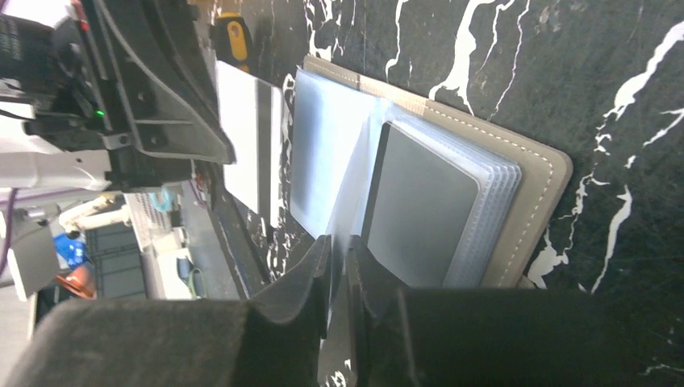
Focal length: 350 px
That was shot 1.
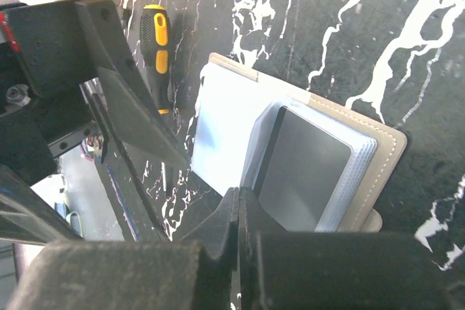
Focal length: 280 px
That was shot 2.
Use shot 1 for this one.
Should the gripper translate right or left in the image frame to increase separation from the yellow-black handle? Right.
